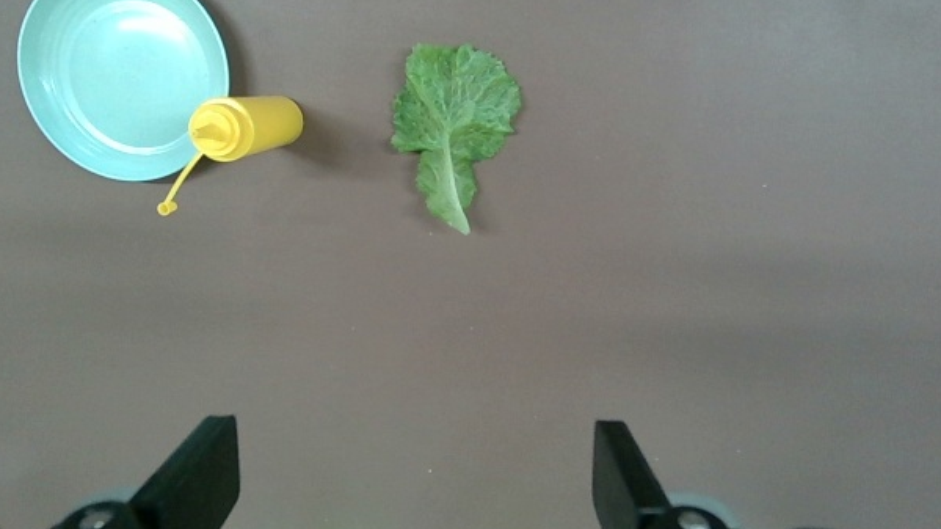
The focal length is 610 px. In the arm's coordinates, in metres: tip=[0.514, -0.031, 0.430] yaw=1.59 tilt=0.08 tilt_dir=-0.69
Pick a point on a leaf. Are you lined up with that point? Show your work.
Leaf: at (455, 107)
Where the gripper would land: (469, 198)
Error right in the image ≈ -0.011 m
Error up in the image ≈ 0.085 m
Image right, in the arm's axes = (cos(yaw), sin(yaw)) = (cos(1.59), sin(1.59)) = (-0.019, 1.000)
Image up, in the arm's axes = (-sin(yaw), cos(yaw)) = (-1.000, -0.019)
Move = error right × image right + error up × image up = -0.011 × (-0.019, 1.000) + 0.085 × (-1.000, -0.019) = (-0.085, -0.013) m
Target = tip + move = (0.514, -0.031) + (-0.085, -0.013) = (0.429, -0.044) m
Distance to move = √((-0.085)² + (-0.013)²) = 0.086 m
Lined up (within 0.02 m)? 0.086 ≥ 0.02, so no
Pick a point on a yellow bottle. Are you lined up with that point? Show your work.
Yellow bottle: at (229, 127)
Where the gripper would land: (469, 198)
Error right in the image ≈ -0.167 m
Error up in the image ≈ 0.073 m
Image right, in the arm's axes = (cos(yaw), sin(yaw)) = (cos(1.59), sin(1.59)) = (-0.019, 1.000)
Image up, in the arm's axes = (-sin(yaw), cos(yaw)) = (-1.000, -0.019)
Move = error right × image right + error up × image up = -0.167 × (-0.019, 1.000) + 0.073 × (-1.000, -0.019) = (-0.070, -0.168) m
Target = tip + move = (0.514, -0.031) + (-0.070, -0.168) = (0.444, -0.199) m
Distance to move = √((-0.070)² + (-0.168)²) = 0.182 m
Lined up (within 0.02 m)? 0.182 ≥ 0.02, so no
